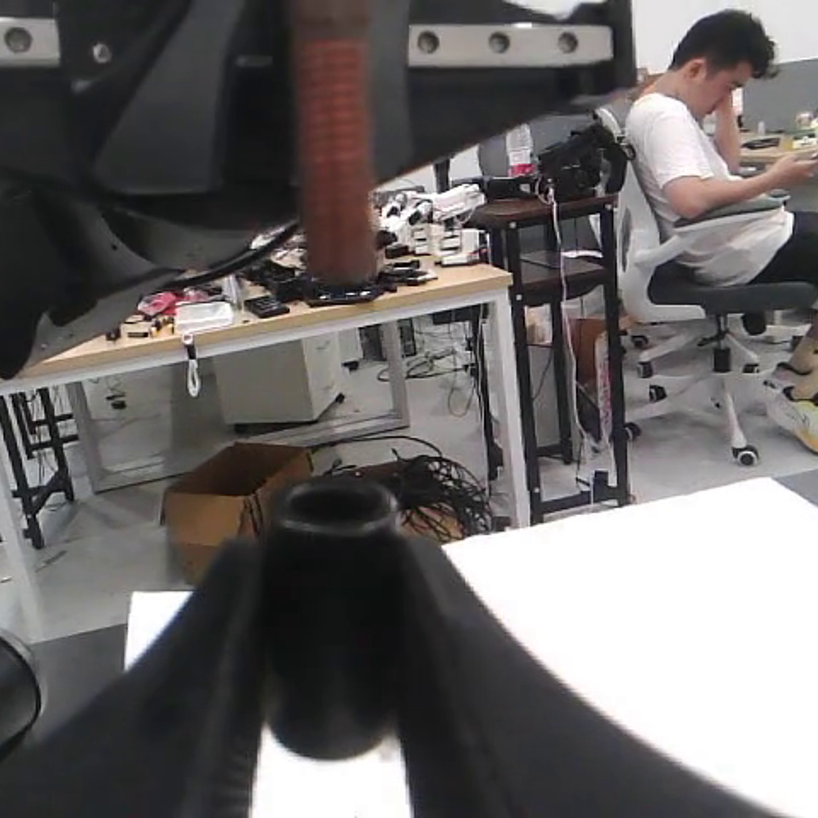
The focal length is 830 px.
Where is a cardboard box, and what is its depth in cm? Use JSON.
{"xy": [215, 503], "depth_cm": 222.7}
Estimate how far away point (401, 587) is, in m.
0.105
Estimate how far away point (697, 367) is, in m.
2.968
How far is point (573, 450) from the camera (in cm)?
263.1
